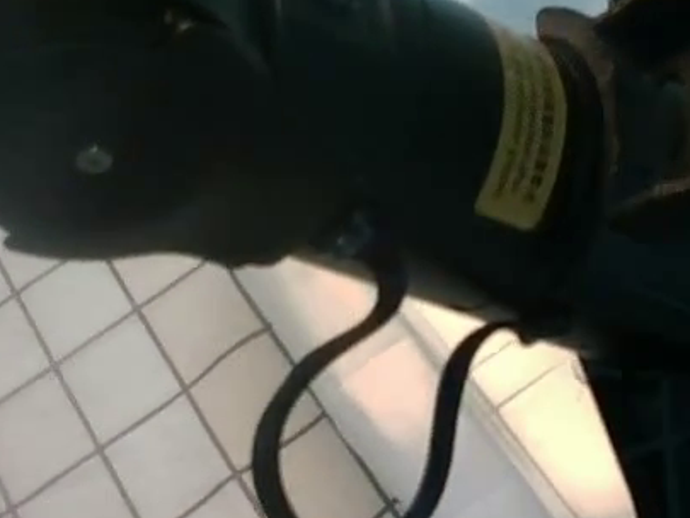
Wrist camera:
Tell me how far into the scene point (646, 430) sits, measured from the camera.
Point (646, 430) sits about 327 millimeters away.
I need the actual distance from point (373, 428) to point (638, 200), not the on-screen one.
I'd say 105 millimeters.
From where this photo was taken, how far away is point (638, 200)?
Roughly 303 millimeters from the viewpoint.
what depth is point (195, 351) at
592 millimeters from the camera.
